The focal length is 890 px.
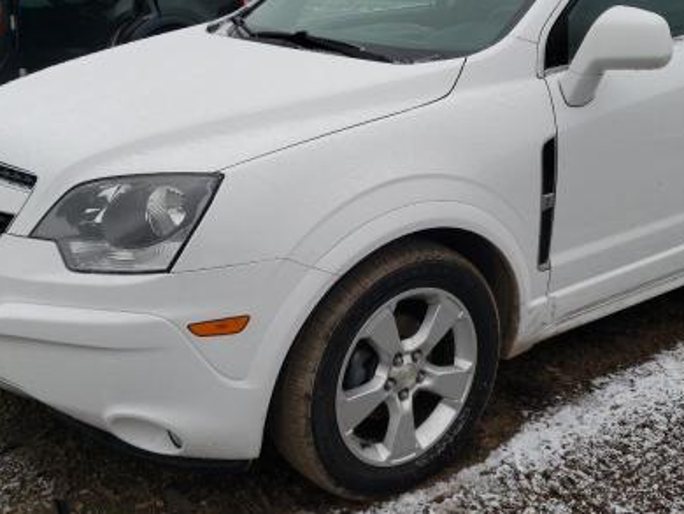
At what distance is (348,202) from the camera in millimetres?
2222

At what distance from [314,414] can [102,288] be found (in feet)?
2.01

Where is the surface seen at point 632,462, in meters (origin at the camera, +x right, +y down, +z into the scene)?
(0.89, 0.63, 2.68)

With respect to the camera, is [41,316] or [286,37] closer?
[41,316]

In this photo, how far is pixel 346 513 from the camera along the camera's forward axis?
250 centimetres

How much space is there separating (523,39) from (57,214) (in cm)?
139

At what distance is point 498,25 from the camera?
266cm

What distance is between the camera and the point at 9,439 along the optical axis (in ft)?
9.52

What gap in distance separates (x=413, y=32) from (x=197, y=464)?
4.81 ft

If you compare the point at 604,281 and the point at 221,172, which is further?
the point at 604,281

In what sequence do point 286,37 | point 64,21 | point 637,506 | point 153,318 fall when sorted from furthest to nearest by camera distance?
1. point 64,21
2. point 286,37
3. point 637,506
4. point 153,318

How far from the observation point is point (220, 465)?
7.51ft

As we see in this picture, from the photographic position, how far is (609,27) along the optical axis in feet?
8.10

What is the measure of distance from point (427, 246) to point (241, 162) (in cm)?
58

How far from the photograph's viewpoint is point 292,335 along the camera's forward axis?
2.20 meters

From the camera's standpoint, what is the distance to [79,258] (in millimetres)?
2176

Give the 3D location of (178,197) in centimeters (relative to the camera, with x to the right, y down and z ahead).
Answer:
(-39, -14, 215)

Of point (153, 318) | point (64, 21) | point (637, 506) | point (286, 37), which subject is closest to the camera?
point (153, 318)

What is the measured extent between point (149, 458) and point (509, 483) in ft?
3.40

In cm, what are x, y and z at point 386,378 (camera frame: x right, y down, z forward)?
(12, 33, 246)

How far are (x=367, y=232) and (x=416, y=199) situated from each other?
180mm

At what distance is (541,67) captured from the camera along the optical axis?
261cm

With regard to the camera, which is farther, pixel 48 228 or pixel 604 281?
pixel 604 281
